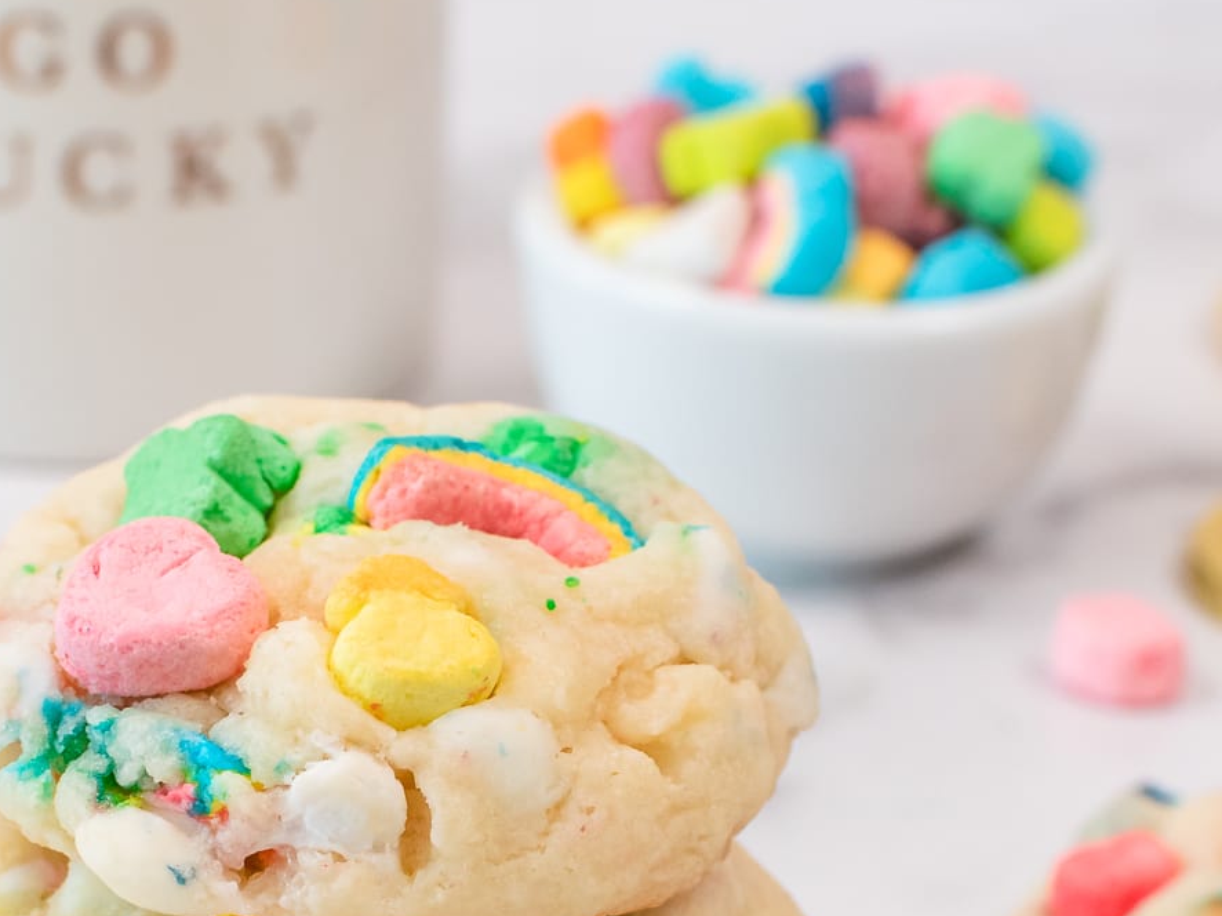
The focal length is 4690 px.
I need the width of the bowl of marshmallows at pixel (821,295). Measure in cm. approx. 6.4 cm
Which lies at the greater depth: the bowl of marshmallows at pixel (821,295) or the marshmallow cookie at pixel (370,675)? the bowl of marshmallows
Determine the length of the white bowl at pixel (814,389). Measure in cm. approx. 5.8 cm
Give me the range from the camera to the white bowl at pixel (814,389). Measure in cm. approx. 51.1 cm
